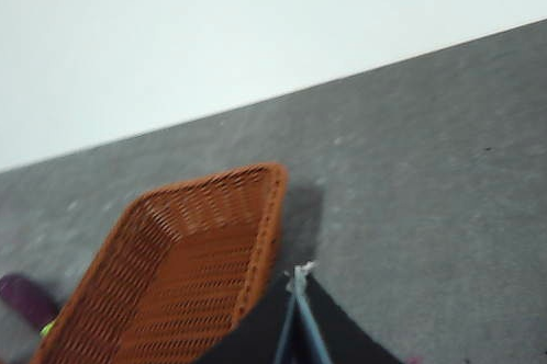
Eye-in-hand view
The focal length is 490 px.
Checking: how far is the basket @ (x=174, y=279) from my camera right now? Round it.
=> 0.50m.
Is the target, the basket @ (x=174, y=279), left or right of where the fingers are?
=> Left.
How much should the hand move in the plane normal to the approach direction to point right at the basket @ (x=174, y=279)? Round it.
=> 0.13m left, then 0.19m down.
